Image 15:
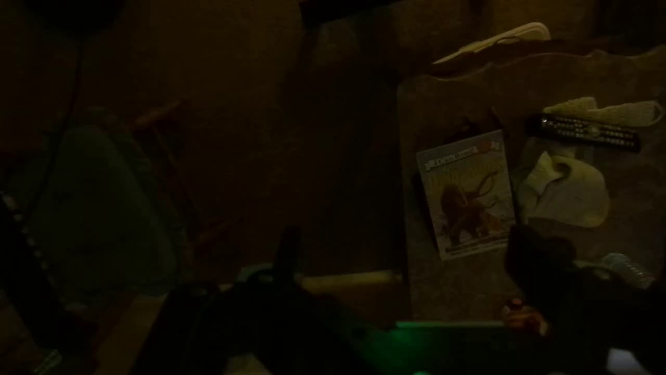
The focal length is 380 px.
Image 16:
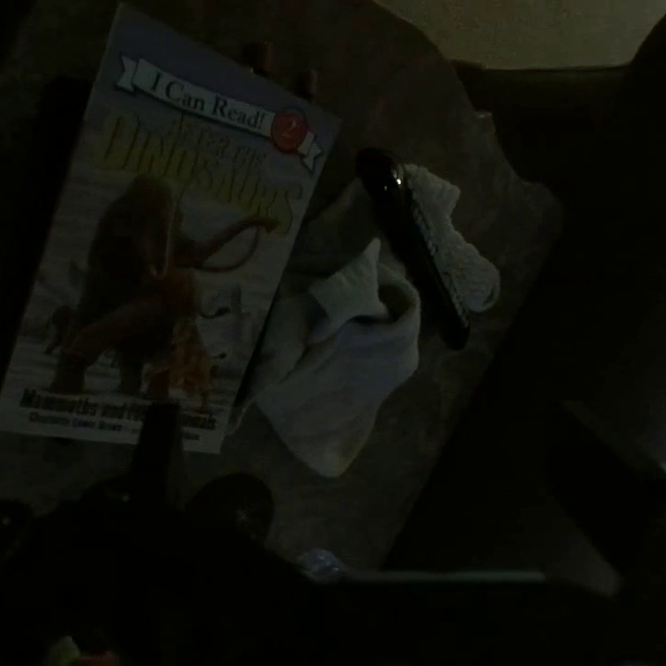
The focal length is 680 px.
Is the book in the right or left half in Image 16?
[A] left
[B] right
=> A
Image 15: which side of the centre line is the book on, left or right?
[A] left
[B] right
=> B
